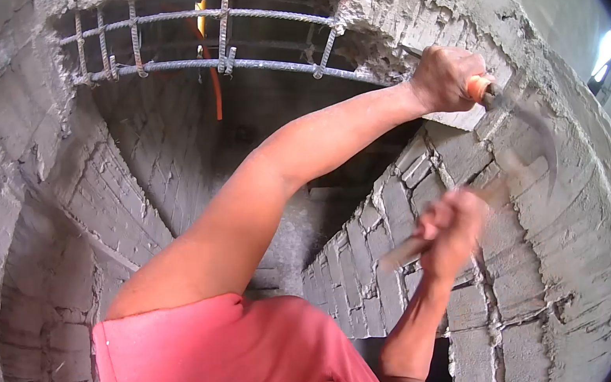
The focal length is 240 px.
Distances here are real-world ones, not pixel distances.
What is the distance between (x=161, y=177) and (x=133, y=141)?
1.201 ft

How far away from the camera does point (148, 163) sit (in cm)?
91.5

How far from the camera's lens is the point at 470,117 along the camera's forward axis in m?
0.525

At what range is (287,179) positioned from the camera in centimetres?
29.1

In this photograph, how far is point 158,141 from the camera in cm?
100.5

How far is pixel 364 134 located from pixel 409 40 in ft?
0.769

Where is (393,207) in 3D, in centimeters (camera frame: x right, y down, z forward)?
(39.7, 7.4, 103.7)

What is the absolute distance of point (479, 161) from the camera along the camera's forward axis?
560mm

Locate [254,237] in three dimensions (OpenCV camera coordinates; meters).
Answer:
(-0.047, 0.043, 0.216)

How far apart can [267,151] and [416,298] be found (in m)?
0.300

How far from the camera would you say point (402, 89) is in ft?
0.954

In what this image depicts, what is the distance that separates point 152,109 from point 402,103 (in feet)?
3.508

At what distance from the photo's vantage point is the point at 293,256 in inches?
109.41

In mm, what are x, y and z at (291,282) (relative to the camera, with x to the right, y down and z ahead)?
(-153, 1048, 2607)

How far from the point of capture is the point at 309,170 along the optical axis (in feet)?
0.983

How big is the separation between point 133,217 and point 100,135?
0.350 meters

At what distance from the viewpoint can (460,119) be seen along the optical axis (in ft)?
1.742

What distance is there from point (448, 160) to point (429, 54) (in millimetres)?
550
